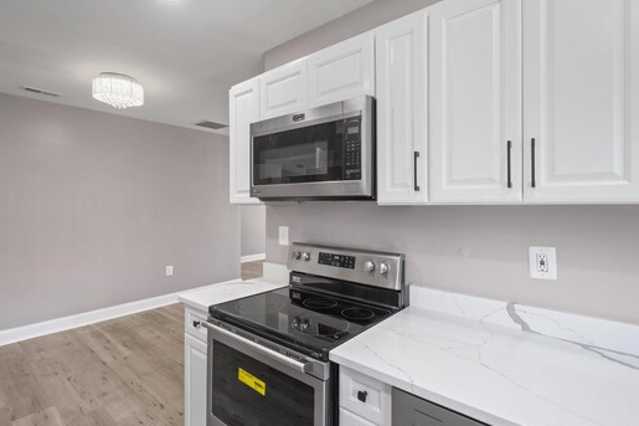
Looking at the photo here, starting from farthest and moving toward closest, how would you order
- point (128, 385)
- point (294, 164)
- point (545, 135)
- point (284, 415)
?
1. point (128, 385)
2. point (294, 164)
3. point (284, 415)
4. point (545, 135)

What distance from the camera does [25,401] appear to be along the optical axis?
7.61ft

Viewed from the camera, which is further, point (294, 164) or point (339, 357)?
point (294, 164)

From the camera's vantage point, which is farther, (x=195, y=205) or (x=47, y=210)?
(x=195, y=205)

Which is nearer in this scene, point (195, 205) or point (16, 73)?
point (16, 73)

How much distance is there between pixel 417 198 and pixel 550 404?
75cm

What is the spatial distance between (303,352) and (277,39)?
1980 mm

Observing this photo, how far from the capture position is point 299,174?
5.20 feet

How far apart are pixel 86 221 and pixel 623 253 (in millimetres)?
4566

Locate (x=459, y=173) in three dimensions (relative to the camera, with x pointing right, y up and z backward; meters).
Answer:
(0.52, 0.15, -1.20)

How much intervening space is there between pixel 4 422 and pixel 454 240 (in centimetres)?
294

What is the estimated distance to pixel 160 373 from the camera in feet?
8.90

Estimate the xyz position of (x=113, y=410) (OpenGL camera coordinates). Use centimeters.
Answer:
(-139, -132, -224)

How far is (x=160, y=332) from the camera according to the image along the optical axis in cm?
355

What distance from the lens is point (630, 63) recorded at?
89 cm

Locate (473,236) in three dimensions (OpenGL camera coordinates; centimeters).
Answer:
(69, -10, -147)

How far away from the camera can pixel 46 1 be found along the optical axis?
5.80ft

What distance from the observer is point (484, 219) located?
1.43m

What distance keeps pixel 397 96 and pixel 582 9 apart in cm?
62

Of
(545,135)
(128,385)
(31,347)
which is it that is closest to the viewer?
(545,135)

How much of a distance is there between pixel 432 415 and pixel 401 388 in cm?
10

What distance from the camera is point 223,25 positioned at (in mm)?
2015

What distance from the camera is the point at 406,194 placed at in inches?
52.7
